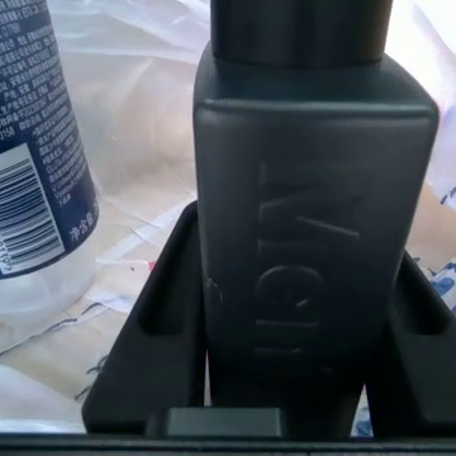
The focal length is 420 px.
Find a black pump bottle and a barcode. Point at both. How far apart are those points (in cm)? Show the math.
Black pump bottle: at (316, 115), depth ≈ 5.5 cm
Barcode: at (0, 184), depth ≈ 11.4 cm
Offset across the image ≈ 7.7 cm
Depth offset = 11.4 - 5.5 = 5.9 cm
Straight-line distance = √(offset across the image² + depth offset²) = √(7.7² + 5.9²) = 9.7 cm
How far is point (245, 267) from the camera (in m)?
0.068
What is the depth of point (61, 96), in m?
0.128
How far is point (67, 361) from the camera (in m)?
0.128
